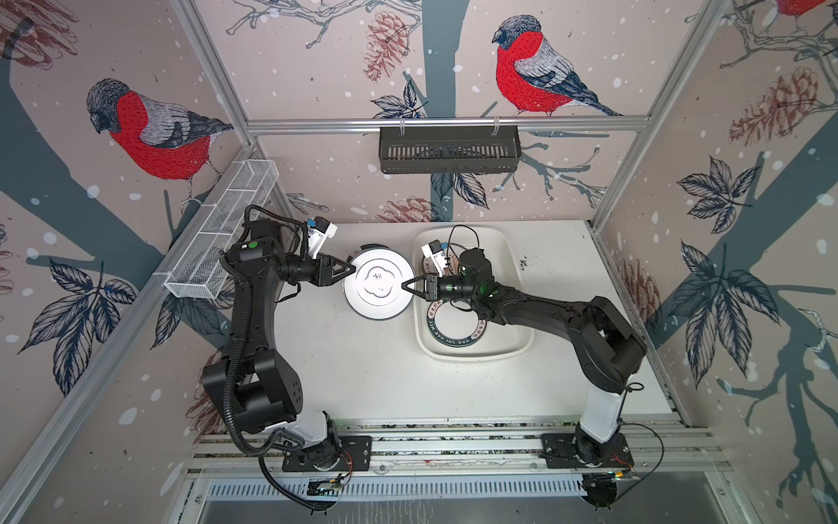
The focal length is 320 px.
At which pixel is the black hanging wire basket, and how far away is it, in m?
(402, 152), 0.955 m
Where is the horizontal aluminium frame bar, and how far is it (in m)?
(255, 125), 0.941 m
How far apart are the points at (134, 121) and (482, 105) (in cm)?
82.1
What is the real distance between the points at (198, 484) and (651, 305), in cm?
127.6
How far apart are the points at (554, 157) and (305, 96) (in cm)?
79.7
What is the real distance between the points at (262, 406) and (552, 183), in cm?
108.3
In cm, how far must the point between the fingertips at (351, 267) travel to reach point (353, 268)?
2.1
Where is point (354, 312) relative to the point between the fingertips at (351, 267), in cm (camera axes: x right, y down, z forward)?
0.9, 11.0, -0.2
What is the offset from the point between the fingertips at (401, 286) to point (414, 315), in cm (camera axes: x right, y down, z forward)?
2.8, 9.2, 8.4
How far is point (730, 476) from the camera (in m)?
0.72
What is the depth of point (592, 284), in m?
1.06
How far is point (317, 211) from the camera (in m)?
1.23
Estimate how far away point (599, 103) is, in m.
0.93
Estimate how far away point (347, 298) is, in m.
0.77
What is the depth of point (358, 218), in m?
1.25
